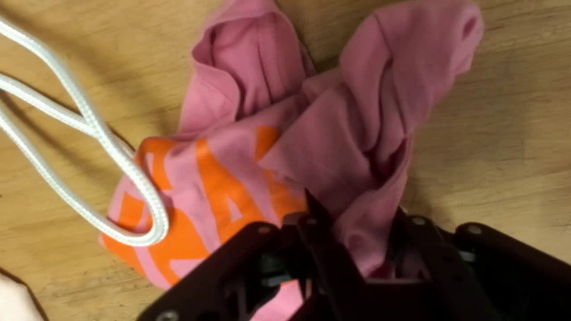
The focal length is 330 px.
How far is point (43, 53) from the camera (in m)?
0.155
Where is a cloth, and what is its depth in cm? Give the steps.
Position in the image: (288, 129)
Opposite edges: (188, 88), (404, 184)
Size in the image = sqrt((404 - 188)^2 + (184 - 88)^2) = 236 px
Actual size ≈ 10.7 cm
Distance = focal length * actual size / size in the image = 330 * 10.7 / 236 = 15.0 cm
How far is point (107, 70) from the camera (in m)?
0.161
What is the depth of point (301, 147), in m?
0.139
